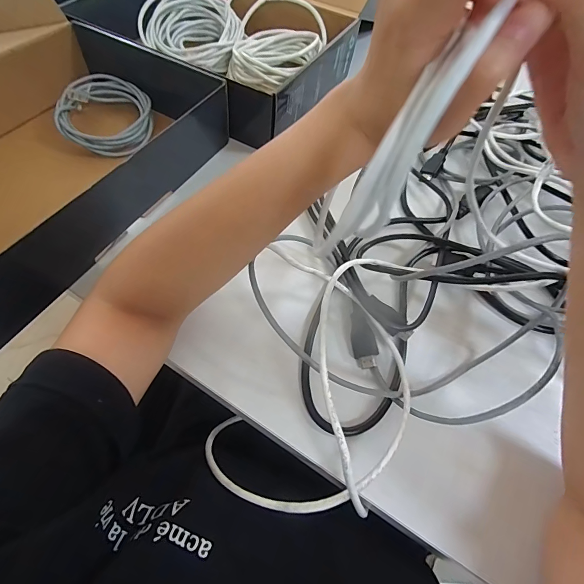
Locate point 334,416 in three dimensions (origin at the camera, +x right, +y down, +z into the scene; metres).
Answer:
(0.025, 0.075, 0.222)

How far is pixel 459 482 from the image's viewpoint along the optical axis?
269mm

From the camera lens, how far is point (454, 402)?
11.40 inches

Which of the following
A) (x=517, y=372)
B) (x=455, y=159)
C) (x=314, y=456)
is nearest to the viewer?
(x=314, y=456)

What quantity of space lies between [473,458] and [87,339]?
28.7 centimetres

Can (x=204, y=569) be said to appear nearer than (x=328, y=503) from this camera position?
Yes

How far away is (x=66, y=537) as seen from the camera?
17.7cm

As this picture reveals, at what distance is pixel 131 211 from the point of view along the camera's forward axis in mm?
332

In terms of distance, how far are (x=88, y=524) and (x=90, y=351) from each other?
0.093 meters

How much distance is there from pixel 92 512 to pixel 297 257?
250mm

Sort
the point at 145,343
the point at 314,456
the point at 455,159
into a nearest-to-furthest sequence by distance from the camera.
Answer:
the point at 145,343 < the point at 314,456 < the point at 455,159

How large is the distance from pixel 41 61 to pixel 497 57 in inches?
20.07

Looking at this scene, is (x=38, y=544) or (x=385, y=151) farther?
(x=38, y=544)

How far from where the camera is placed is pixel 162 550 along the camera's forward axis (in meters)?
0.200

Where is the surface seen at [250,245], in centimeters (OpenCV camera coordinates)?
(-3.0, -3.3, 24.5)

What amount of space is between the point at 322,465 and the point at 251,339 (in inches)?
4.28

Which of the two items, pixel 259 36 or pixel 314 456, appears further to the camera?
pixel 259 36

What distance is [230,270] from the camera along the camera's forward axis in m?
0.262

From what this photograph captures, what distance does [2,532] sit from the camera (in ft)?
0.518

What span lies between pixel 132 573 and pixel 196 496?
0.053 metres

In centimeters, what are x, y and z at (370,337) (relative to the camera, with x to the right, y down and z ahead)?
(6.5, 3.7, 30.6)

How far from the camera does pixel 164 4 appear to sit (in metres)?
0.506

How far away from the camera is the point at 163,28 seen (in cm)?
50.8
